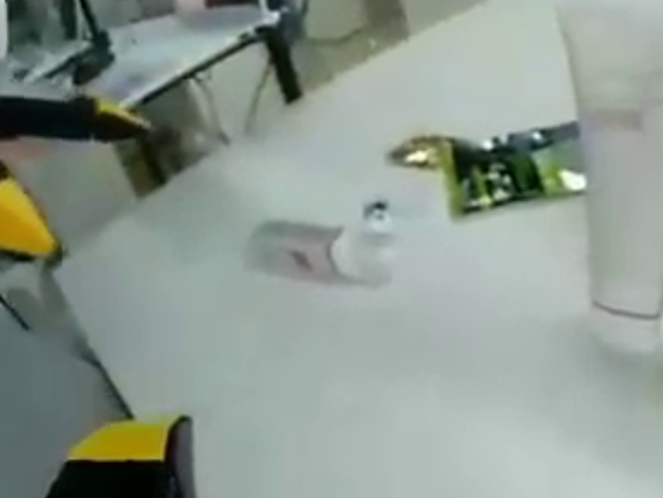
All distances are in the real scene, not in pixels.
how far away is pixel [353, 202] from pixel [427, 446]
No need to be exact. Answer: 257 mm
What's the z-distance of pixel [597, 432] from the camera? No need to be exact. Answer: 217 mm
How much distance separates the camera from pixel [422, 226]? No need to be exact. Answer: 399 mm
Assess if pixel [353, 202] is at a larger distance from the camera than pixel [424, 470]. Answer yes or no. Answer: yes
What's the depth to pixel [479, 353]? No need to be exact. Answer: 285 mm
Let me know the depth of pixel [235, 147]. No need to be exact. Answer: 661 mm
Quick sanity check: pixel [427, 446] more than 600 mm out from the camera? Answer yes or no. Answer: no
distance pixel [235, 147] and pixel [597, 432]
No need to be exact. Answer: 561 mm
